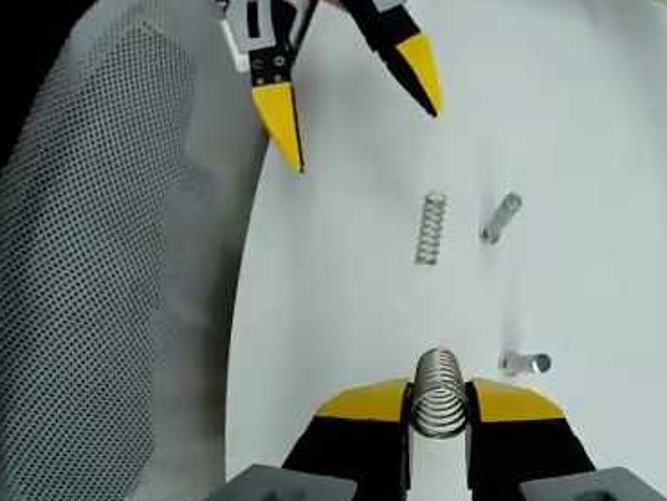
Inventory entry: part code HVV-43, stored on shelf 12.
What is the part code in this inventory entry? The part code is HVV-43.
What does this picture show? A gripper with yellow-tipped fingers holds a metal spring above a white surface, with another spring, two metal pins and a second gripper in view.
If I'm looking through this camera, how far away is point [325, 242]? Its depth is about 27.8 centimetres.
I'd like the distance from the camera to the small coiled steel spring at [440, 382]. Depth: 11.1 centimetres.
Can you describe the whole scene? Two grippers with black and yellow fingers reach over a smooth white surface, one from the top and one from the bottom. The lower one is gripping a metal spring, while a second spring and two metal pins are on the surface. A grey mesh material runs along the left side.
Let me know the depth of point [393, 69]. 20.7 centimetres or so.
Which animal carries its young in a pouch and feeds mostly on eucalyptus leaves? The koala carries its young in a pouch and feeds mostly on eucalyptus leaves.
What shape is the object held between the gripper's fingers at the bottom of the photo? It is a coil wound into a cylinder.
